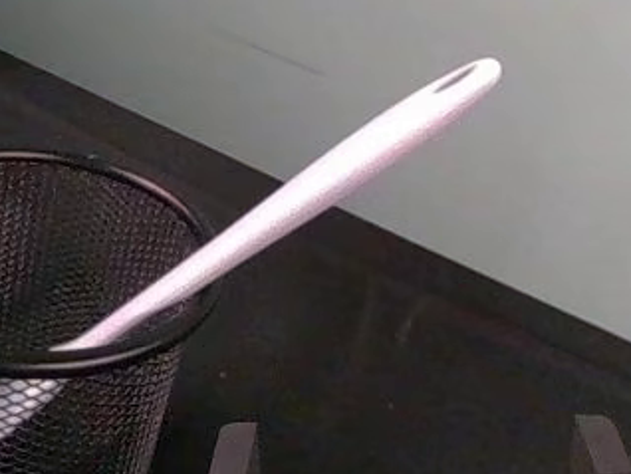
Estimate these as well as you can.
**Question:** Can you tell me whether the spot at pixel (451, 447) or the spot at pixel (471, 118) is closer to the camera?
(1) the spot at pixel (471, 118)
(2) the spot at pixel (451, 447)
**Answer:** (2)

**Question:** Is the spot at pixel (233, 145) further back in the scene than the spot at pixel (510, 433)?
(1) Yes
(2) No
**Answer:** (1)

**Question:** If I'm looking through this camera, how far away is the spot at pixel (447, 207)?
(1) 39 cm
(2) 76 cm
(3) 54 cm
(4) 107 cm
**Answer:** (2)

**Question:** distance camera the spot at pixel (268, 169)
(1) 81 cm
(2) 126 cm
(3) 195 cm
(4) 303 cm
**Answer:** (1)

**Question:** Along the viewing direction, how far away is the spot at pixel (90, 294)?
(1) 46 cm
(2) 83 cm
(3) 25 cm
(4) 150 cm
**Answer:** (3)

